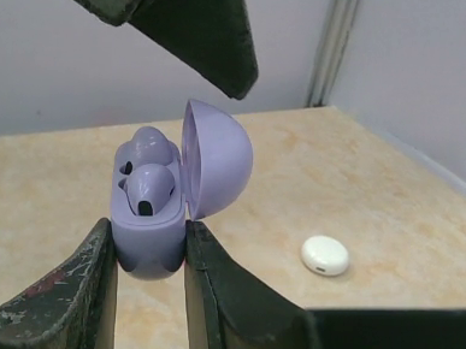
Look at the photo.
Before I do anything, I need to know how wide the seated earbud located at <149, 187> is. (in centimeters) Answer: 1.4
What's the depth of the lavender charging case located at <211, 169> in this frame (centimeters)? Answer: 12.0
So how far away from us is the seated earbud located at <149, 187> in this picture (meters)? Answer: 0.124
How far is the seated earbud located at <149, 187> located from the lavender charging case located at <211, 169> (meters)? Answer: 0.017
